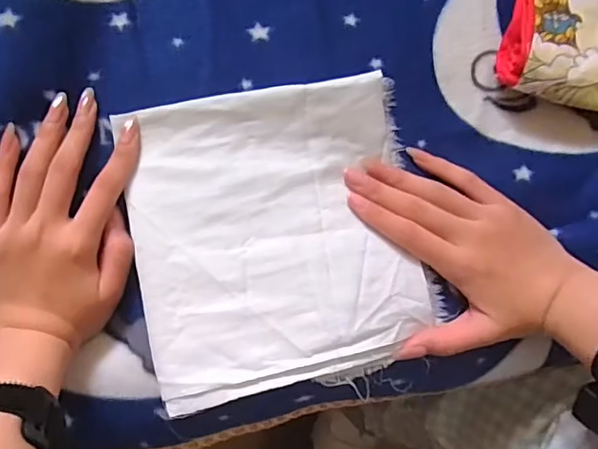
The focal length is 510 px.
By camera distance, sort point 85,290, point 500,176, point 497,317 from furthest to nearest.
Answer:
point 500,176
point 497,317
point 85,290

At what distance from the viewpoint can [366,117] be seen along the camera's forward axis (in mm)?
361

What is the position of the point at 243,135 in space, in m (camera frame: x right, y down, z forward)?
(-0.038, -0.061, 0.352)

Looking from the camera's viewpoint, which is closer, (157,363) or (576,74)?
(157,363)

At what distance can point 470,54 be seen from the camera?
1.278 ft

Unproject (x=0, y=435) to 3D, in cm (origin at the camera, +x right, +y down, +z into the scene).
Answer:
(-13.7, 9.7, 22.5)

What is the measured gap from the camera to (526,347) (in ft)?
1.275

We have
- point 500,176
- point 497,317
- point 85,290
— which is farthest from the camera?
point 500,176

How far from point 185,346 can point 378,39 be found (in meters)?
0.257

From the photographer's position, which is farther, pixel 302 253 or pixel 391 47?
pixel 391 47

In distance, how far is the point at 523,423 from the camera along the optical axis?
437 mm

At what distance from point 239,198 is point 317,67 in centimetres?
11.1

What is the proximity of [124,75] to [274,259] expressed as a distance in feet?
0.535

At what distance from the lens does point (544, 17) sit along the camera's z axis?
37.0cm

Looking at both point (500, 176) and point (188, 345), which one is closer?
point (188, 345)

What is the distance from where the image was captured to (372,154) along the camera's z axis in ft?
1.209

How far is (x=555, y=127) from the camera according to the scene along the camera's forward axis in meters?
0.398

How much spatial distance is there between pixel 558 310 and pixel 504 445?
0.566 ft

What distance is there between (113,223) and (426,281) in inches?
8.50

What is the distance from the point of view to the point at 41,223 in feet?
1.002

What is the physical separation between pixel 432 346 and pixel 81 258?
0.238m

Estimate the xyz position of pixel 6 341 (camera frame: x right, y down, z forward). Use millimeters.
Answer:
(-181, 72, 305)

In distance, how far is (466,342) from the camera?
0.353 meters
